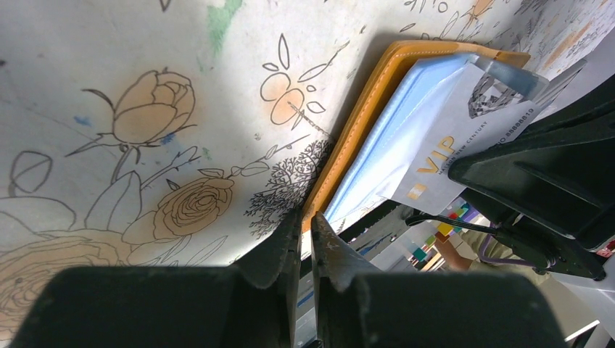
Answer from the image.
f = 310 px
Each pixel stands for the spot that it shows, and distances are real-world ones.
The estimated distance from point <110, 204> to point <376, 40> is 9.1 centimetres.
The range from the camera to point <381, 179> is 16.7 centimetres.
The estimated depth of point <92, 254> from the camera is 8.3 centimetres.
